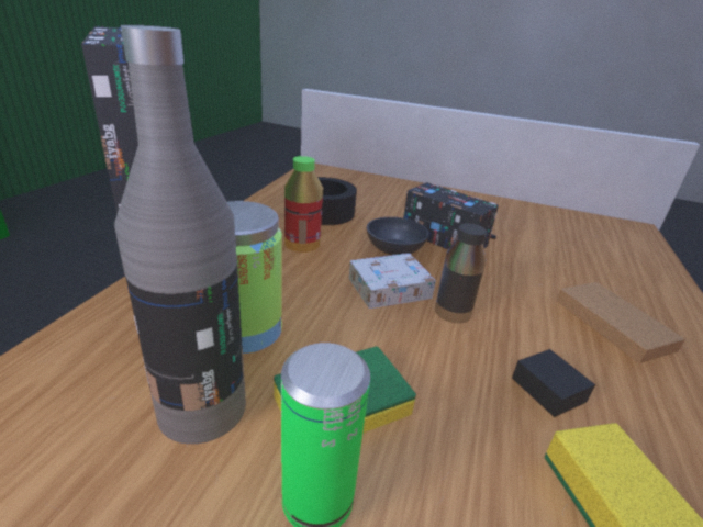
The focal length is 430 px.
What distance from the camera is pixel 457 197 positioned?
69.4 centimetres

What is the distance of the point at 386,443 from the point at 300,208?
351 millimetres

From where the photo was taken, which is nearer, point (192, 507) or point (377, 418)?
point (192, 507)

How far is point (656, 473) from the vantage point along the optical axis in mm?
328

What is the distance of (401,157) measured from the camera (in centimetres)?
96.1

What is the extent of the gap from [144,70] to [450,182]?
790 mm

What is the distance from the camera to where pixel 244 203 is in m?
0.437

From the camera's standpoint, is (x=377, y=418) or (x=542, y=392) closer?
(x=377, y=418)

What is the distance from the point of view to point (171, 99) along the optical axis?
24.8cm

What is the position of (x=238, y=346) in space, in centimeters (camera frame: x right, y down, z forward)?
(-9.0, 6.6, 34.7)

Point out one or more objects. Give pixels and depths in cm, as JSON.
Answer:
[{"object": "can", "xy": [322, 433], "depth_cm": 24.6}, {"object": "box", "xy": [390, 280], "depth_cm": 54.6}, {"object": "bottle", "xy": [179, 254], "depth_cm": 27.0}]

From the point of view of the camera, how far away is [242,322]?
426mm

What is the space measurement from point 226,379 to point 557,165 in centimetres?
78.6

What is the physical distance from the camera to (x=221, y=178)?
2.766 metres

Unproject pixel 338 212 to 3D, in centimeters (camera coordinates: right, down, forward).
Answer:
(-2.1, -8.6, 73.3)

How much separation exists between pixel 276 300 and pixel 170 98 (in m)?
0.236

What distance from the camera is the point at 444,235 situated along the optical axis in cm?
68.9

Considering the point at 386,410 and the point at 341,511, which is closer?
the point at 341,511
